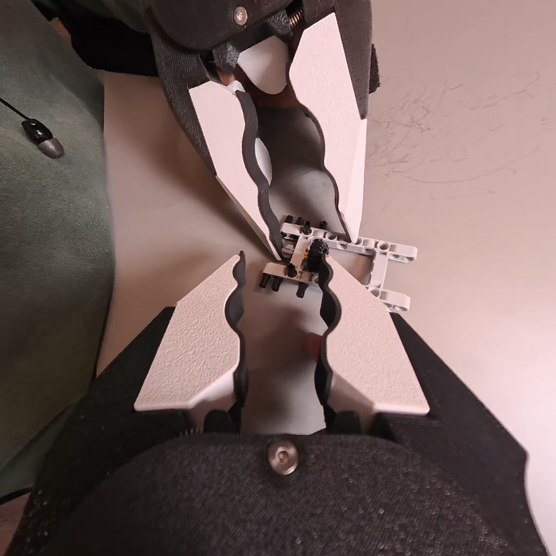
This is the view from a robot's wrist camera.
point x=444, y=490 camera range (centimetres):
4.4
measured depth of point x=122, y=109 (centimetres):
25.1
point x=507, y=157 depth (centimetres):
15.2
